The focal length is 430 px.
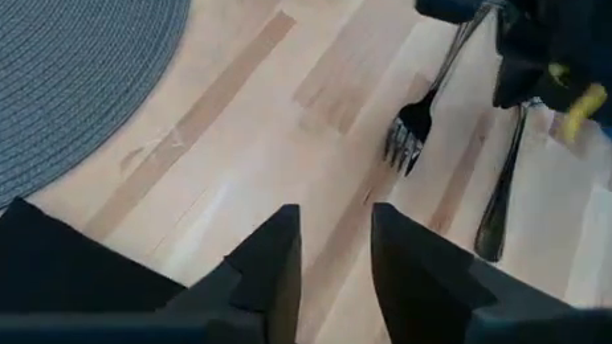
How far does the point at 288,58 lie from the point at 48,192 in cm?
16.4

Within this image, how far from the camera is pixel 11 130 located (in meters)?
0.22

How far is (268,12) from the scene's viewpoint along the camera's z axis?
0.30 meters

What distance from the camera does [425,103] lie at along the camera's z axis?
0.30 m

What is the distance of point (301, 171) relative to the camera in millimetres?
261

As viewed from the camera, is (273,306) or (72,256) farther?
(72,256)

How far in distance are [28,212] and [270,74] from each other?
158 mm

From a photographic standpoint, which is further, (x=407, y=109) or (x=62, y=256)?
(x=407, y=109)

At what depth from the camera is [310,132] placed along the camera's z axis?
10.72 inches

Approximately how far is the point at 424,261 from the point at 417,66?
0.27 m

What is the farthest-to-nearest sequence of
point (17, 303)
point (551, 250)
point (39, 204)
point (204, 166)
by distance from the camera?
1. point (551, 250)
2. point (204, 166)
3. point (39, 204)
4. point (17, 303)

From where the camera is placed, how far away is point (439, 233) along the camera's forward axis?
0.898 ft

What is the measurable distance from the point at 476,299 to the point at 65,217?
8.25 inches

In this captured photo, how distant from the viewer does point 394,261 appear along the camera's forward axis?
0.285 ft

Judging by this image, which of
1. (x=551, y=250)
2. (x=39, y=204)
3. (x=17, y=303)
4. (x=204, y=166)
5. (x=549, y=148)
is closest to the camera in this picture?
(x=17, y=303)

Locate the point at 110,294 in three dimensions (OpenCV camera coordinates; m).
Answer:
(-0.092, 0.057, 0.200)

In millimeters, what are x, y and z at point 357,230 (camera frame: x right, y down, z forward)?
(30, 34, 258)

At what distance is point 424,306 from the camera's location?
7.4 cm

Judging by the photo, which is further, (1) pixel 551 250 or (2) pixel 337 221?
(1) pixel 551 250

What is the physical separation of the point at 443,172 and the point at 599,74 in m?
0.11

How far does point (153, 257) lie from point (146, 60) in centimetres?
11.9

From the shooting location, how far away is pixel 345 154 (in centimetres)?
27.4

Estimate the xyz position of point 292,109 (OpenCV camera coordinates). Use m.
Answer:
(-0.009, -0.040, 0.275)
